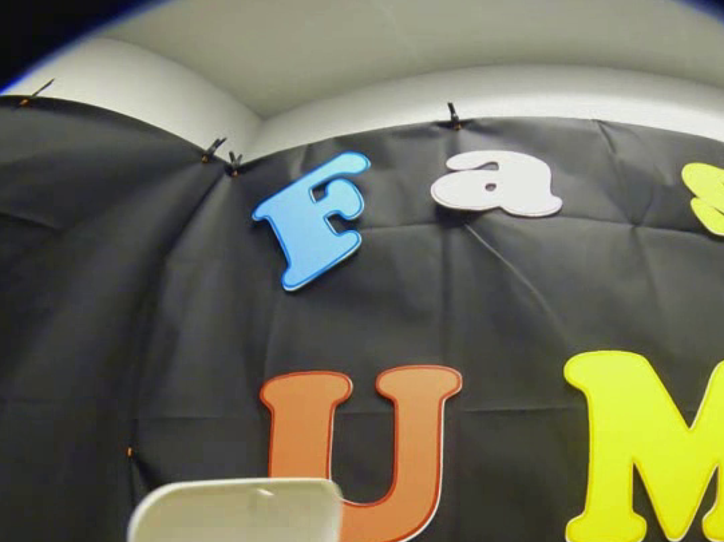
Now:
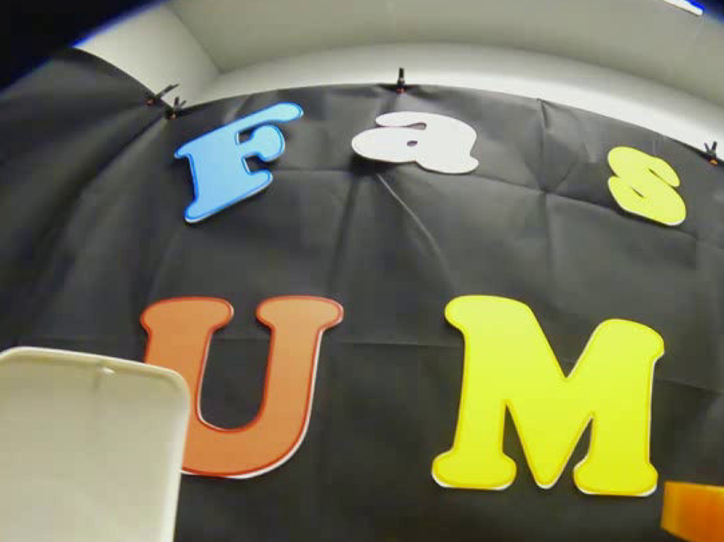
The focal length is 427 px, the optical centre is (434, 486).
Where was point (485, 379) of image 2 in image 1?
[610, 438]
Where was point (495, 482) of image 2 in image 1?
[627, 540]
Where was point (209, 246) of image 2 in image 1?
[314, 315]
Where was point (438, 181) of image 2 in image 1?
[527, 226]
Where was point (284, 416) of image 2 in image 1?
[416, 489]
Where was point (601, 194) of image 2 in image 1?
[688, 220]
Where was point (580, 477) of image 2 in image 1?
[708, 526]
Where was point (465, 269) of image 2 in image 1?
[575, 322]
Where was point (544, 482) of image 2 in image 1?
[674, 536]
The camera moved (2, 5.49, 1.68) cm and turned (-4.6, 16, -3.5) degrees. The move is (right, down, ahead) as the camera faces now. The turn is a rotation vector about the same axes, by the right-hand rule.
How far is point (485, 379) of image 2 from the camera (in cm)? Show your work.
In image 1: (610, 438)
Lens distortion: too large to triangulate
Depth by eye ≈ 57.5 cm
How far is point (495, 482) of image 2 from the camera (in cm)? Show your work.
In image 1: (627, 540)
Lens distortion: too large to triangulate
Depth by eye ≈ 58.7 cm
